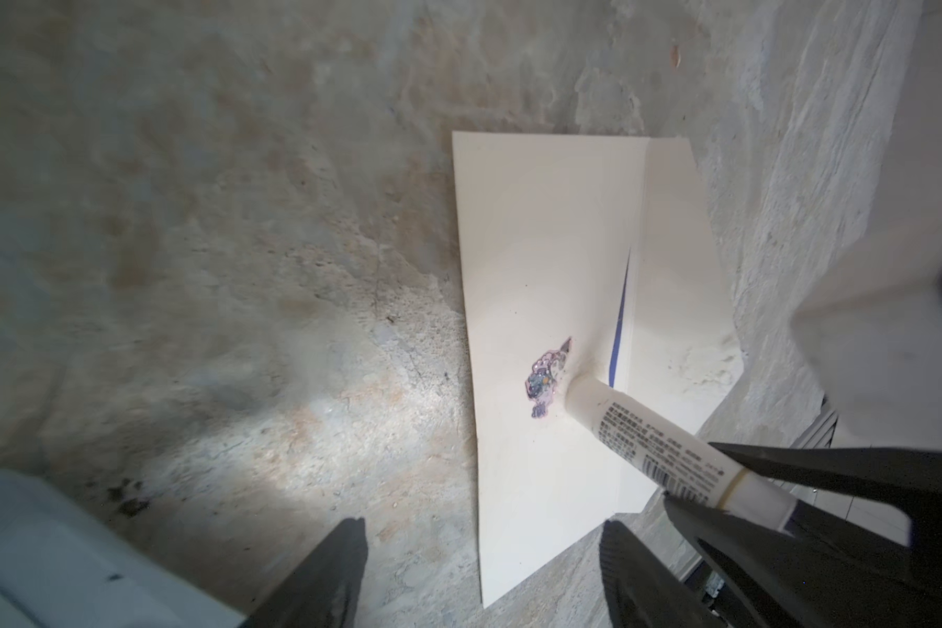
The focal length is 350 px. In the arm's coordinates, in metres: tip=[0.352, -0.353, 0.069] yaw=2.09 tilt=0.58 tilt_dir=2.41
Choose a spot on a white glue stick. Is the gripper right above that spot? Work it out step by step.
White glue stick: pixel (641, 429)
Spot straight below the gripper: (404, 433)
Gap right in the picture: about 0.092 m
Gap up in the picture: about -0.005 m
Picture right, in the arm's axes = (cos(yaw), sin(yaw)) = (cos(2.09), sin(2.09)) = (-0.496, 0.868)
Picture up, in the arm's axes = (-sin(yaw), cos(yaw)) = (-0.868, -0.496)
Move = gap right * picture right + gap up * picture up = 0.092 * (-0.496, 0.868) + (-0.005) * (-0.868, -0.496) = (-0.041, 0.082) m
Goal = tip + move = (0.352, -0.353) + (-0.041, 0.082) = (0.311, -0.271) m
Length of the move = sqrt((-0.041)^2 + 0.082^2) = 0.092 m
Lined up (within 0.02 m)? 0.092 >= 0.02, so no
